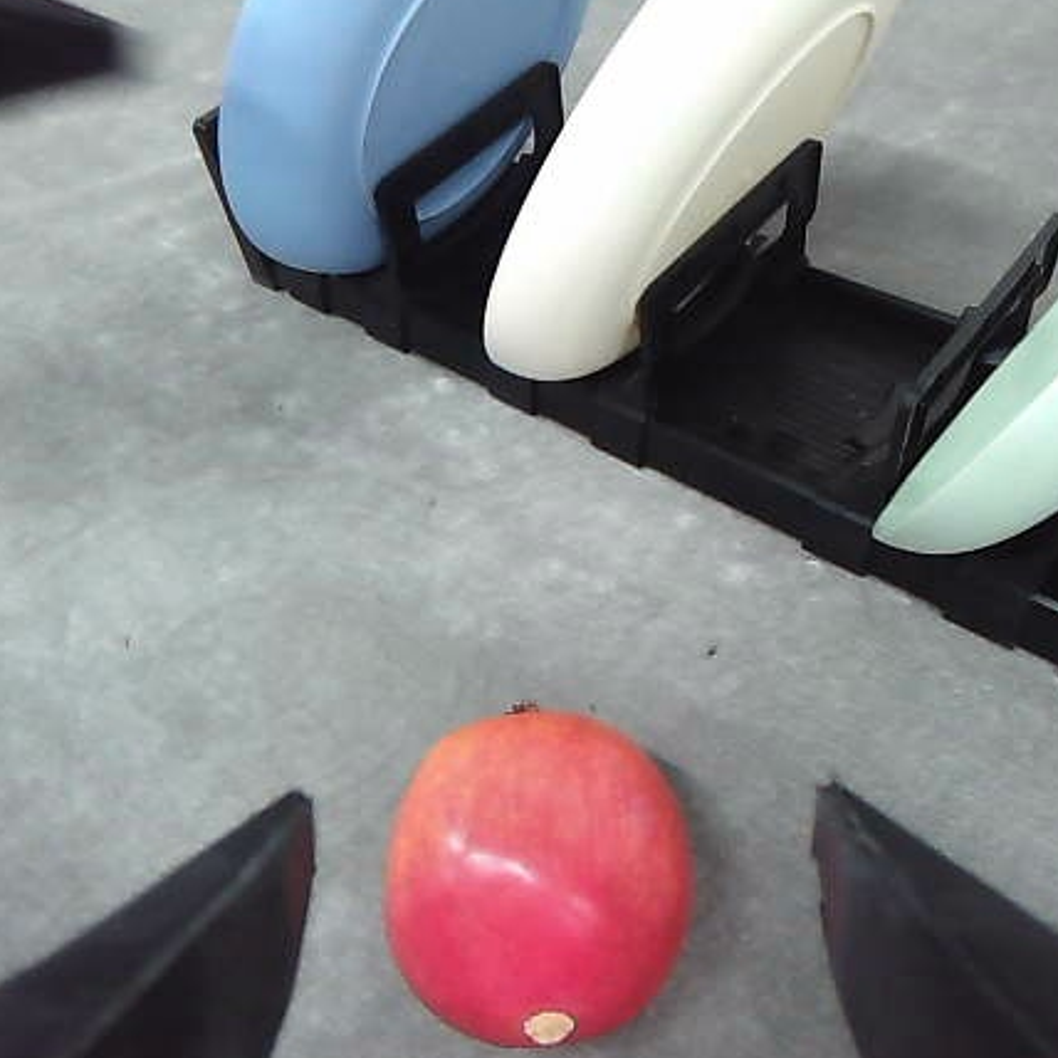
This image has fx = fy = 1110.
If the two vertical halves of the frame changed places, would the part of the white plate @ (688, 154) be found to the right of the centre line? -> No.
If you cut the picture in two and binned the half without the part of the white plate @ (688, 154), which half, left or right, did you bin? -> Left.
